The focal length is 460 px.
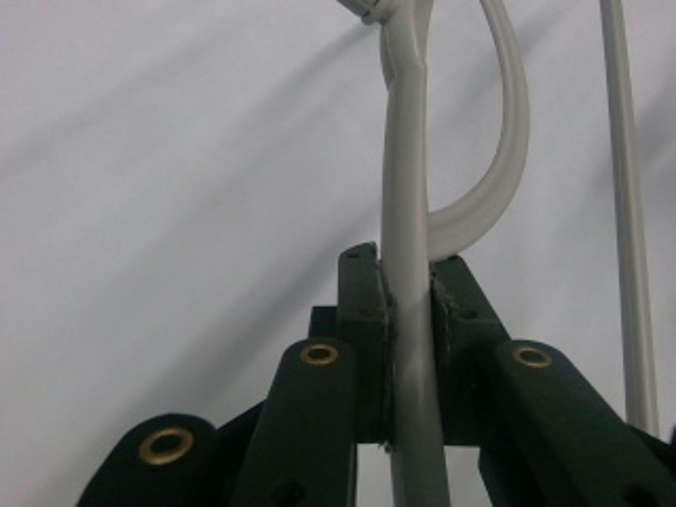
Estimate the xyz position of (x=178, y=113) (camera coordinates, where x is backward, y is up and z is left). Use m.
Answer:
(-0.249, 0.075, 0.085)

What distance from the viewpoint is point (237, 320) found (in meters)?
0.20

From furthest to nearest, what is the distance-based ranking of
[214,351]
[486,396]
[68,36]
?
[68,36] → [214,351] → [486,396]

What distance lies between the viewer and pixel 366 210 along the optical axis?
0.23 metres

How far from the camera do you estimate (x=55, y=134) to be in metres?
0.24

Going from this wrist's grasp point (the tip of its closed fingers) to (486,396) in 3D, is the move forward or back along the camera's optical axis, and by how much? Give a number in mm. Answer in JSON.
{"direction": "back", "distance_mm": 41}

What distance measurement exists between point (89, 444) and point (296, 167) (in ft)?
0.49

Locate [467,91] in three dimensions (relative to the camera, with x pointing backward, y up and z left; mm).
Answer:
(-271, 97, -78)

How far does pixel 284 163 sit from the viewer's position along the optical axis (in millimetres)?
238

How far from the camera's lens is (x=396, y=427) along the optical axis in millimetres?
80

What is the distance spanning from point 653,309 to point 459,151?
0.12 metres

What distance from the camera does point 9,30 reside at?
0.27 metres

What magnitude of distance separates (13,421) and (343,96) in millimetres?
216

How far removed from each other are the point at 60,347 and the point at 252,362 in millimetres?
78

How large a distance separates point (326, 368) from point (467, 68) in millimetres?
261

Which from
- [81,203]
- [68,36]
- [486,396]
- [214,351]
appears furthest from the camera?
[68,36]

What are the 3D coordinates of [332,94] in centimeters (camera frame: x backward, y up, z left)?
(-26.2, 9.1, 0.3)

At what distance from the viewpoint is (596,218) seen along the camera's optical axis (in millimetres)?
236

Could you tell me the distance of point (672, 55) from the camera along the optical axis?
0.30 m

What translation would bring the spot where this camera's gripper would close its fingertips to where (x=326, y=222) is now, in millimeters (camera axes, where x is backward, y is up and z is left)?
(-111, 22, 20)

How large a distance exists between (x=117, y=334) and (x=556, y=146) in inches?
9.61

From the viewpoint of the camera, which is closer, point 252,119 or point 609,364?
point 609,364

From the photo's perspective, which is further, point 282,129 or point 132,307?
point 282,129

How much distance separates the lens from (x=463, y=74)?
0.909 feet

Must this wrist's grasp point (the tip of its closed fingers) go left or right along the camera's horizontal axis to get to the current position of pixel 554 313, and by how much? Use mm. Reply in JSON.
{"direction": "right", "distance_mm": 87}

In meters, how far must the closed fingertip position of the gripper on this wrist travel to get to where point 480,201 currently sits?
0.04

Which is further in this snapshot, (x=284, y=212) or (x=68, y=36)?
(x=68, y=36)
